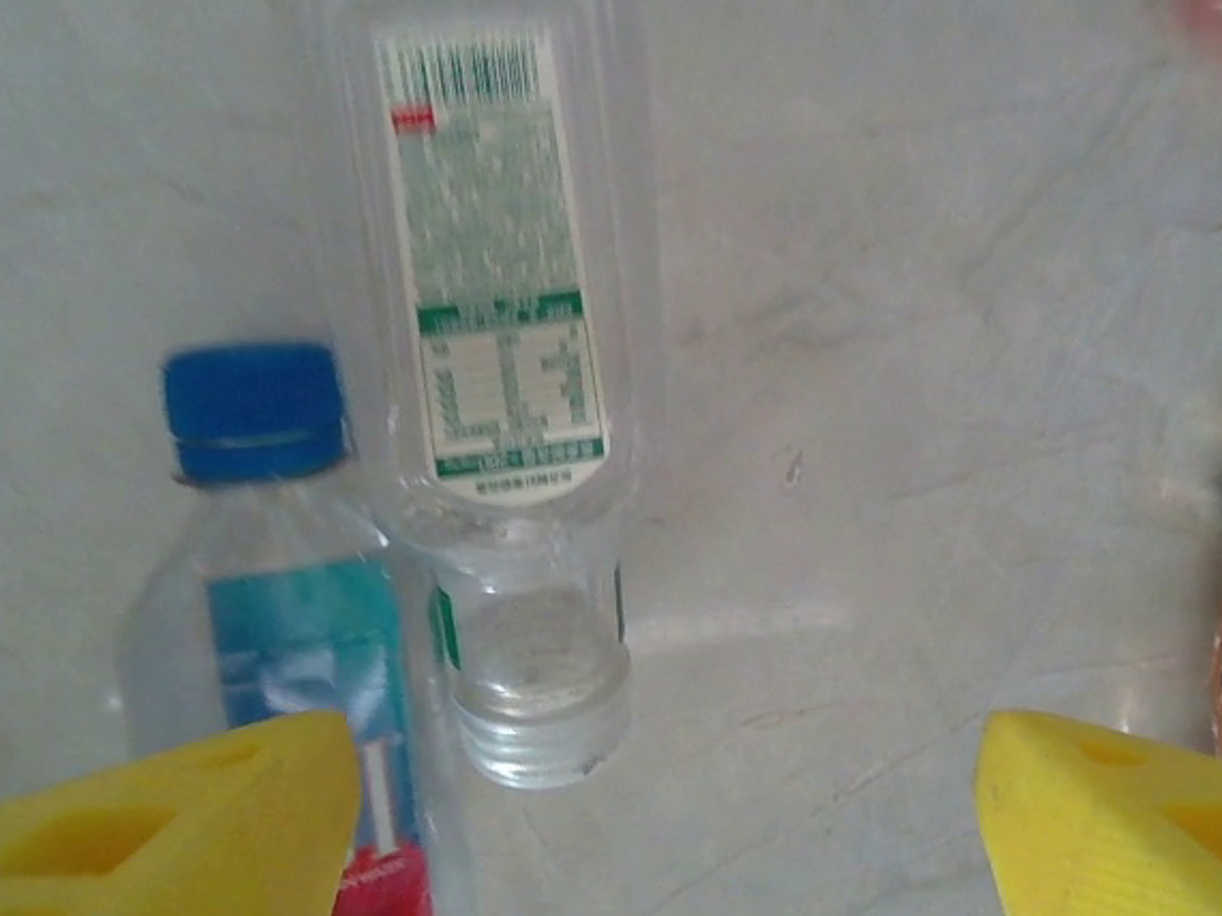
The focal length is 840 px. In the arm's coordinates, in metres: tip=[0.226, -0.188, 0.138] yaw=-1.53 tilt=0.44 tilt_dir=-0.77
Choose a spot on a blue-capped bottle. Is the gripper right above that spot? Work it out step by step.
Blue-capped bottle: pixel (266, 563)
Going straight down, the gripper lands at: (545, 574)
Gap right in the picture: about -0.054 m
Gap up in the picture: about -0.008 m
Picture right, in the arm's axes = (cos(yaw), sin(yaw)) = (cos(-1.53), sin(-1.53)) = (0.041, -0.999)
Picture up, in the arm's axes = (-sin(yaw), cos(yaw)) = (0.999, 0.041)
Move = gap right * picture right + gap up * picture up = -0.054 * (0.041, -0.999) + (-0.008) * (0.999, 0.041) = (-0.010, 0.054) m
Target = tip + move = (0.226, -0.188) + (-0.010, 0.054) = (0.216, -0.134) m
Distance to move = sqrt((-0.010)^2 + 0.054^2) = 0.055 m
Lined up (within 0.02 m)? 0.055 >= 0.02, so no
